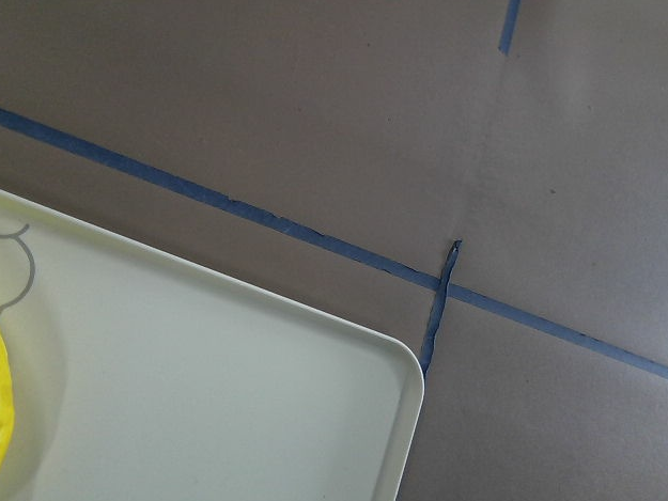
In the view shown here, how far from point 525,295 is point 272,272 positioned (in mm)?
205

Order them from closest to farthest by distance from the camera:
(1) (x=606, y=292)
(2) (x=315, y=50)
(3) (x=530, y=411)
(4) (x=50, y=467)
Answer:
1. (4) (x=50, y=467)
2. (2) (x=315, y=50)
3. (3) (x=530, y=411)
4. (1) (x=606, y=292)

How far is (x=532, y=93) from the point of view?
42.2 cm

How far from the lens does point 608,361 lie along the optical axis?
0.42m

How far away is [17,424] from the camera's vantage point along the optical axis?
26.8 cm

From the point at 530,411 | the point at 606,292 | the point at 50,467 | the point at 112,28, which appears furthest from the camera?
the point at 606,292

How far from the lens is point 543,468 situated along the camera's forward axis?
15.01 inches

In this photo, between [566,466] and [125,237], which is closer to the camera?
[125,237]

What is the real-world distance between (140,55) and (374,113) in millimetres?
163

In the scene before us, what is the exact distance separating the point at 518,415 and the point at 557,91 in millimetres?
274

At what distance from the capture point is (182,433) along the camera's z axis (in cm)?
29.5

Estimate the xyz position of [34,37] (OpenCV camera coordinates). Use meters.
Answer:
(-0.178, -0.127, 0.295)

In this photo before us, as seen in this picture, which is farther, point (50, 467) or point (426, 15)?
point (426, 15)

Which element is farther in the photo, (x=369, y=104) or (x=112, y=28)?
(x=369, y=104)

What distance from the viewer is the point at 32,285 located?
0.28 meters

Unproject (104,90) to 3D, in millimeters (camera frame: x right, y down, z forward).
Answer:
(-141, -98, 305)

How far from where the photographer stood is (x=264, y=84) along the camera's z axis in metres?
0.34

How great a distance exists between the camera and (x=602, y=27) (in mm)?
460

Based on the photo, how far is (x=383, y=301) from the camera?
35.2cm

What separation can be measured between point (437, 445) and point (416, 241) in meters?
0.15

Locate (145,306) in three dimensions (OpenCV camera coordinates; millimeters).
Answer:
(-112, 33, 297)

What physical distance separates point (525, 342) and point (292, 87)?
0.858ft
